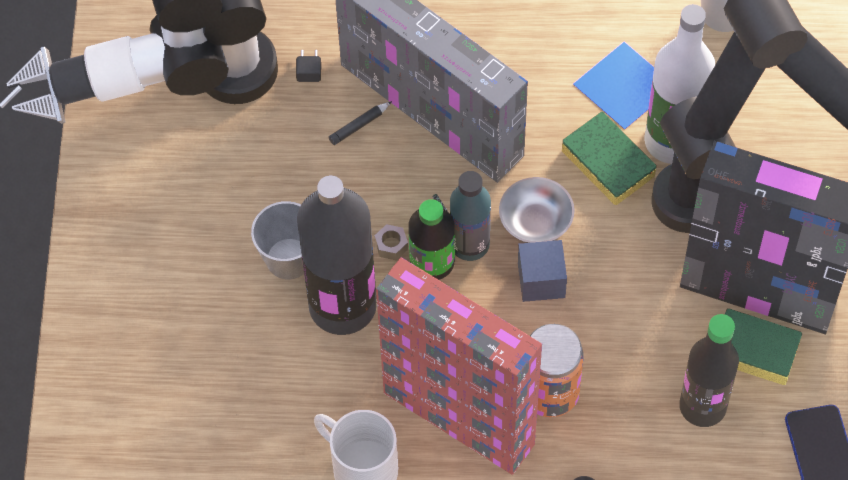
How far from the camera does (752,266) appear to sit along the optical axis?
9.222 ft

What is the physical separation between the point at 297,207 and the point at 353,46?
0.823 ft

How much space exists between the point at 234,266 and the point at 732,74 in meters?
0.704

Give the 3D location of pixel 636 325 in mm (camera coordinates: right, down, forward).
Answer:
(272, 109, 2905)

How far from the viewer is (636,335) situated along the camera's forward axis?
114.11 inches

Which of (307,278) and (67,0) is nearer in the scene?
(307,278)

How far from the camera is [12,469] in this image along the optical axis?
3605 millimetres

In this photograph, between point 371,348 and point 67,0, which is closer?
point 371,348

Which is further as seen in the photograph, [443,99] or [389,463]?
[443,99]

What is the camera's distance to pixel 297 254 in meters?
2.955

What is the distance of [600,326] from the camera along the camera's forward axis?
9.531 ft

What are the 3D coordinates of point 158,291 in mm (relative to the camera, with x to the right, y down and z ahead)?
(-343, 67, 2937)

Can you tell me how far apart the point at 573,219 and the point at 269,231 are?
1.306ft

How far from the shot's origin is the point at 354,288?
2.798 metres

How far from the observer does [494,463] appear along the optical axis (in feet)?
9.244

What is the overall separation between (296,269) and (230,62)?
12.07 inches

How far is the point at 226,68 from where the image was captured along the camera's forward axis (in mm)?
2946
